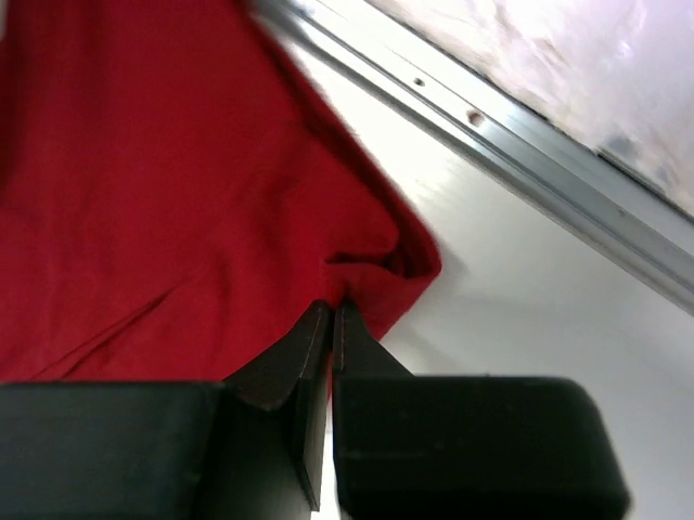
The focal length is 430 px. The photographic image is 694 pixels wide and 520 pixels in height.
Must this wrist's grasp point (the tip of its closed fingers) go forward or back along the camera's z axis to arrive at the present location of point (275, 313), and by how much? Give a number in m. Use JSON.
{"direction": "forward", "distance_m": 0.047}

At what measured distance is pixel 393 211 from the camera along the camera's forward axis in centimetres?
17.2

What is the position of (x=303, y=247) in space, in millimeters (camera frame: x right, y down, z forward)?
(-21, -8, 186)

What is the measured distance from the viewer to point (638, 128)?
0.14 m

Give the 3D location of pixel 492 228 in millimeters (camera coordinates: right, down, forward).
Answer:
(55, -15, 162)

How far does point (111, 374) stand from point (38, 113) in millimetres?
141

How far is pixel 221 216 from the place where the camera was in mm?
194

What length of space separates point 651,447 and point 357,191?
15.5 centimetres

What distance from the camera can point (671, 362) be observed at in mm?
155

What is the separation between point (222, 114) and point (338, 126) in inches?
2.10

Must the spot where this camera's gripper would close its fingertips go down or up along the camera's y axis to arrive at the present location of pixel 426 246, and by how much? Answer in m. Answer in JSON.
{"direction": "up", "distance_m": 0.024}

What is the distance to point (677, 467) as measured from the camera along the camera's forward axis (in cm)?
16.4

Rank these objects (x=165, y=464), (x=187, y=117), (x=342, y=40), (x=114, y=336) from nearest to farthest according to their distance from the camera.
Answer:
(x=165, y=464) → (x=342, y=40) → (x=187, y=117) → (x=114, y=336)

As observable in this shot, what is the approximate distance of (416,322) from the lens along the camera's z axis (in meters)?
0.18

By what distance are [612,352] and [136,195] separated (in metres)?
0.22

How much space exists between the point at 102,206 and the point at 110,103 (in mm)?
51

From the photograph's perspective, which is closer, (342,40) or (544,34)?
(544,34)

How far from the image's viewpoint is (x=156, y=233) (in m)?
0.21

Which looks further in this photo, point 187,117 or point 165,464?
point 187,117

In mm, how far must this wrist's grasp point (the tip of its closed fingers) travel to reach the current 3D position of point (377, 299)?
27

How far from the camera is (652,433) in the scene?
6.43 inches

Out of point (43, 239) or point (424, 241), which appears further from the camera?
point (43, 239)

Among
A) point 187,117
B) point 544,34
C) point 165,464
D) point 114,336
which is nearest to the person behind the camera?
point 165,464

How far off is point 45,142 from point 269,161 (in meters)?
0.13

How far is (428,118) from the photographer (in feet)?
0.52

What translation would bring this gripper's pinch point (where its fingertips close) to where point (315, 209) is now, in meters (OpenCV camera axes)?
(-0.009, -0.040, 0.030)

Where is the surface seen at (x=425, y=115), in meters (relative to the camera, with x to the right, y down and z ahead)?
(0.029, -0.057, 0.159)
